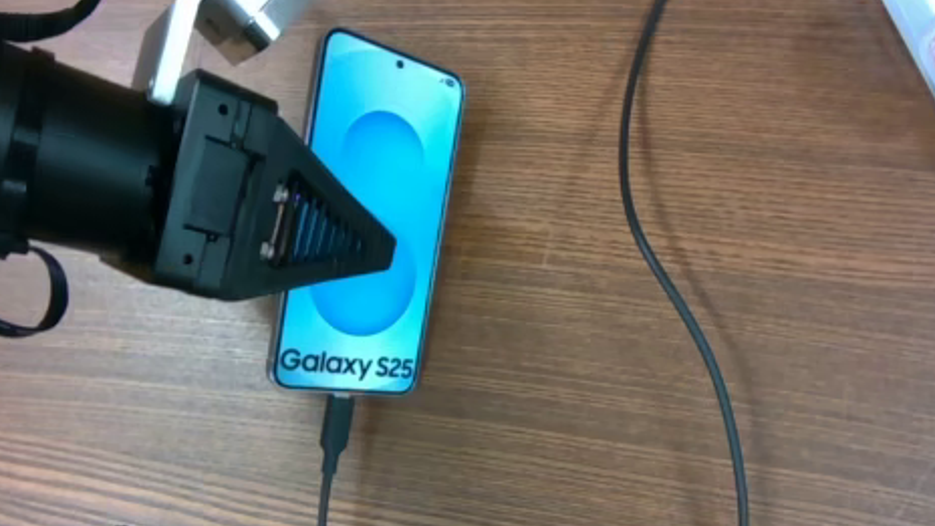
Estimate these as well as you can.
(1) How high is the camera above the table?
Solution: 300 millimetres.
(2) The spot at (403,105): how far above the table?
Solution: 43 millimetres.
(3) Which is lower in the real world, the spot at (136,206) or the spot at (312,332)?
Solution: The spot at (312,332).
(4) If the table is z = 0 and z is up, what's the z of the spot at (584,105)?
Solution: 0 millimetres.
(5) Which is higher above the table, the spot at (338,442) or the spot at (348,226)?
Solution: The spot at (348,226).
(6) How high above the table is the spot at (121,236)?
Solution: 122 millimetres.
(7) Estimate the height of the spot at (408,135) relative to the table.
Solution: 39 millimetres.
